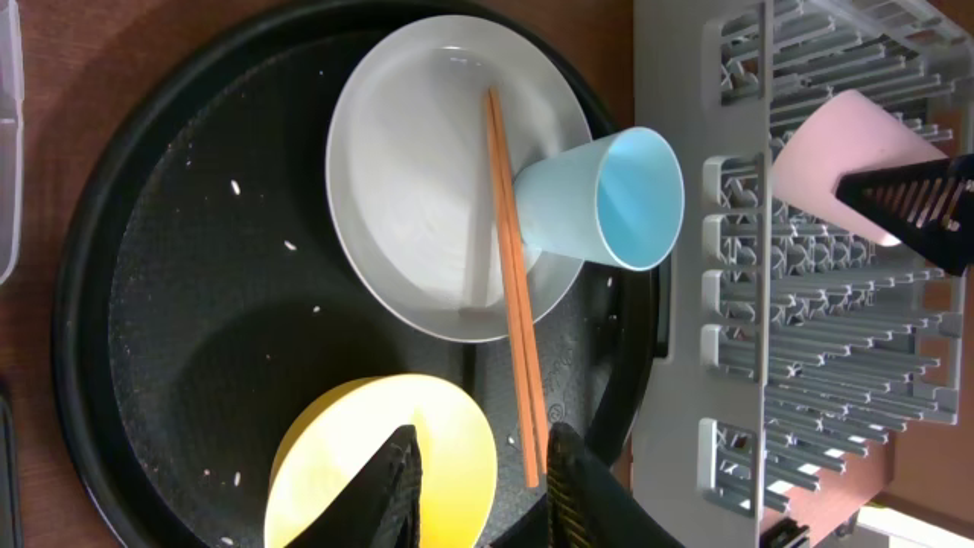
How far do the fingertips need to slide left or right to match up with the cup at <572, 226> (cm)? Round it. Use signs: + is right. 5
Would the yellow bowl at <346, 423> remain out ahead of the end effector after it moves 5 cm forward? Return a boolean. true
Relative to my fingertips, how far to the side is the round black tray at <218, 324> (cm)? Round it. Positive means right. -13
Would a 44 cm advance of the TCP along its approach vector fall short of the cup at <572, 226>? Return a boolean. false
Report the depth value at the round black tray. Measure in cm. Round it. 23
State whether the yellow bowl appears left or right of the gripper. left
